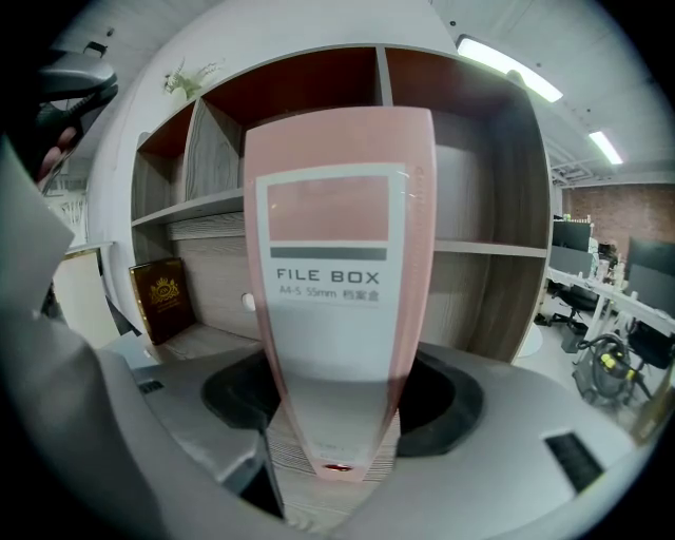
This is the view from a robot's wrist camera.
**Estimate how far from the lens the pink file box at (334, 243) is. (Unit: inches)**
About 1.8 inches.

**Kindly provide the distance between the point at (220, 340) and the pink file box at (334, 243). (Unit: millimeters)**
About 506 millimeters.

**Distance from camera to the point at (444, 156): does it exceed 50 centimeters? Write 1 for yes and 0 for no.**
0

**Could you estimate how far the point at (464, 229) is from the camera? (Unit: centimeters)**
About 26.6 centimeters.

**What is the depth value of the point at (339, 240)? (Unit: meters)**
About 0.046 meters.

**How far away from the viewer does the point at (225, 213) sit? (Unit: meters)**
About 0.297 meters.

